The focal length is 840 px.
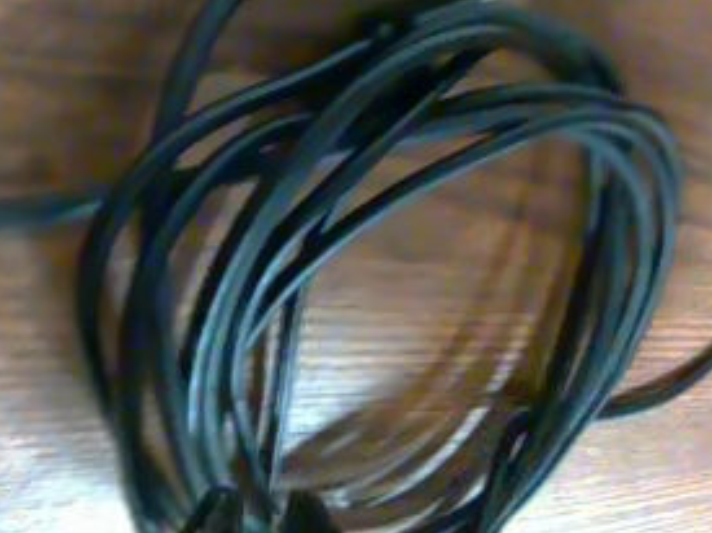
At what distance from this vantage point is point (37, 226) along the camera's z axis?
0.11 meters

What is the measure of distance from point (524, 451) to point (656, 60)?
3.61 inches

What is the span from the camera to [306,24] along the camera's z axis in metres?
0.13

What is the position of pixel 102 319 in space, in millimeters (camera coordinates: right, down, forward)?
(-37, 8, 121)

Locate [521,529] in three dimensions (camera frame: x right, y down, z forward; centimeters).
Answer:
(3.8, 6.1, 20.1)

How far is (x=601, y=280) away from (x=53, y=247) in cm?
12.1

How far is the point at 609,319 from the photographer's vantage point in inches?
7.44

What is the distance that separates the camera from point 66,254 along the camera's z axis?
11.6 centimetres

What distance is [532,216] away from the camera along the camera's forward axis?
0.18 meters

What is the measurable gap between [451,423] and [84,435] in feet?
0.26

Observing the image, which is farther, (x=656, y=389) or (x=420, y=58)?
(x=656, y=389)

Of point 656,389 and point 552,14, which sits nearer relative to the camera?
point 552,14

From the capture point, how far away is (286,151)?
0.13 metres

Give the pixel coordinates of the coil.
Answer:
(164,311)

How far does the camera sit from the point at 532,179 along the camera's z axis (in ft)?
0.57

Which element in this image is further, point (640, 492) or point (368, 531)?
point (640, 492)

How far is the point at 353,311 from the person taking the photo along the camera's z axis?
6.00 inches
